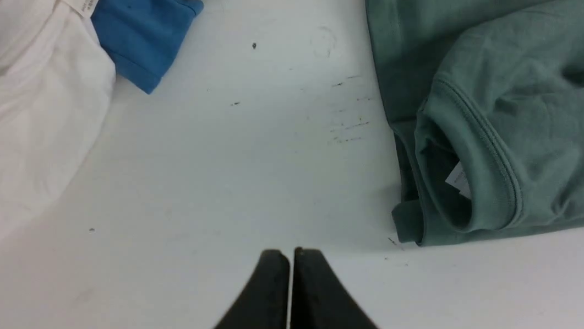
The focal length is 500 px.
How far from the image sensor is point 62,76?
34.9 cm

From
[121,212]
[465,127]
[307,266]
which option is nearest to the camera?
[307,266]

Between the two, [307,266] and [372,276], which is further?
[372,276]

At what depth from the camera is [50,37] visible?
1.070ft

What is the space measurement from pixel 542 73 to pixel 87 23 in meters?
0.312

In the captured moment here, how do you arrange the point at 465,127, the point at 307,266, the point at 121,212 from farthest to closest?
the point at 121,212
the point at 465,127
the point at 307,266

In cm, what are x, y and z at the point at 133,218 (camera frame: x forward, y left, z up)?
(37.1, 11.9, -4.0)

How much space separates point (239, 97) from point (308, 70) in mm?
55

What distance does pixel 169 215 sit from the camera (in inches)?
14.52

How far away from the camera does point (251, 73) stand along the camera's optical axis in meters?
0.374

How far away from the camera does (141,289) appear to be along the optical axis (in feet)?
1.200

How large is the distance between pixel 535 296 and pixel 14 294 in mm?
377

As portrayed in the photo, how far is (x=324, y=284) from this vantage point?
0.096 meters

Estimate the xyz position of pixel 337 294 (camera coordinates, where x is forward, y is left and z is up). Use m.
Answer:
(0.092, -0.008, -0.024)

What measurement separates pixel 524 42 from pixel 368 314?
0.219 m

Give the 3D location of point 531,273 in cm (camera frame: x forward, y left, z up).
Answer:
(35.1, -16.6, -7.5)

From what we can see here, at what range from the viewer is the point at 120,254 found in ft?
1.211

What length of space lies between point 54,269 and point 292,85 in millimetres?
226

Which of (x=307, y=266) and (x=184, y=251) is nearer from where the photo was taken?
(x=307, y=266)

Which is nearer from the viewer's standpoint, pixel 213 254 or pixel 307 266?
pixel 307 266

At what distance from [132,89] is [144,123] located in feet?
0.092

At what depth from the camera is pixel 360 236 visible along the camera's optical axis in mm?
359

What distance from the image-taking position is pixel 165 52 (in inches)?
14.28
